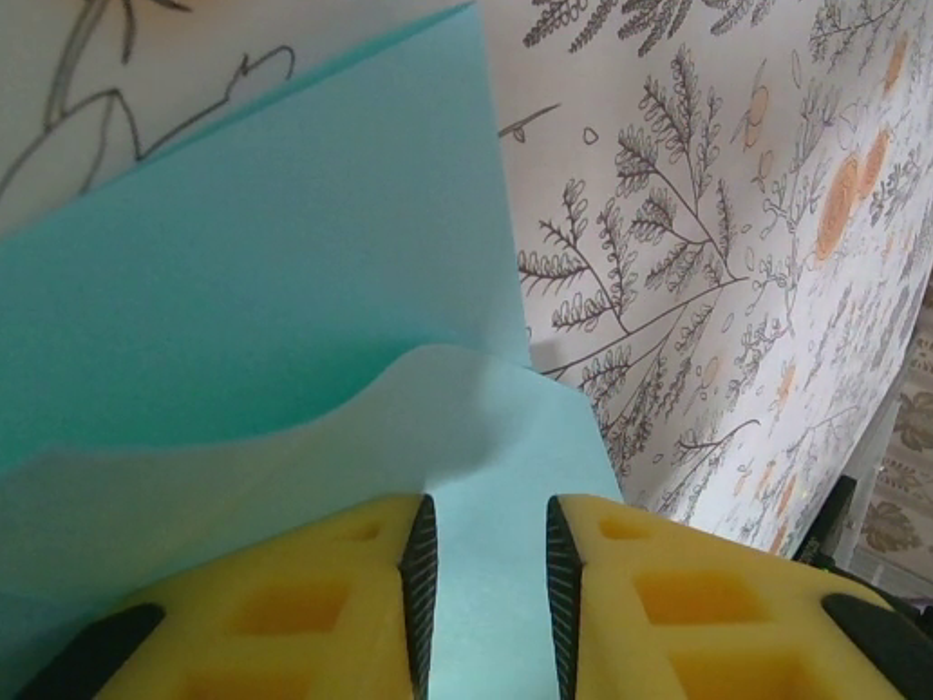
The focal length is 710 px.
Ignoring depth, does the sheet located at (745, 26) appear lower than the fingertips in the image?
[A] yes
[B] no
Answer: [B]
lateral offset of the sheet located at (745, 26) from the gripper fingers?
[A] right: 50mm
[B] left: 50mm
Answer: [A]
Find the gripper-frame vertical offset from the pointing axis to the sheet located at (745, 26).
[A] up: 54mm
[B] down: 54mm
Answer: [A]
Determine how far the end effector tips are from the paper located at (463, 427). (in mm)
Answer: 13mm.
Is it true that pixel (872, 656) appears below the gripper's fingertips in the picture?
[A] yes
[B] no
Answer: [A]
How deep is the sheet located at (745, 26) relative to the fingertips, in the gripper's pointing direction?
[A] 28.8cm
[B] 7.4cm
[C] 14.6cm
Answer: [B]
